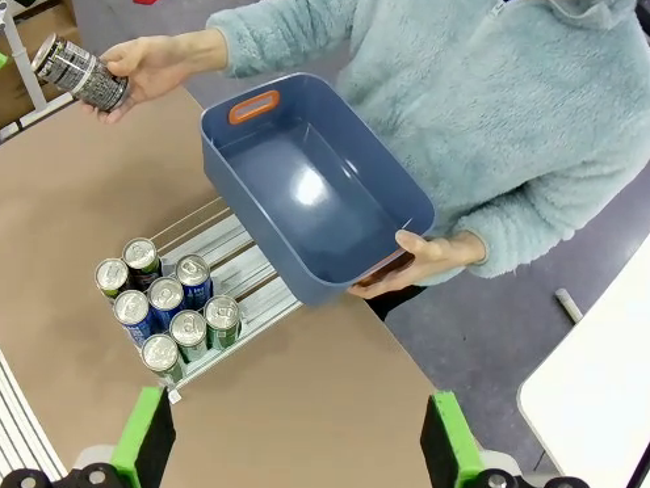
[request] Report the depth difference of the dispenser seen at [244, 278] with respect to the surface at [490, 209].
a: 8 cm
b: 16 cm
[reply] b
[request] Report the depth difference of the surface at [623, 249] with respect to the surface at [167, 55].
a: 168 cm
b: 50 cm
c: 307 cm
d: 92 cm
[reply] a
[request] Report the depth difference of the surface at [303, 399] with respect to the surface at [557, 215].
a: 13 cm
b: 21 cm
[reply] a
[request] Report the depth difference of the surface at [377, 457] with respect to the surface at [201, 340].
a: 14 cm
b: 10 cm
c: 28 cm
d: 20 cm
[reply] b
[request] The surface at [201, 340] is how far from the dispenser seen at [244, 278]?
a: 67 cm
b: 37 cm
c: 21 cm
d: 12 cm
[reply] c
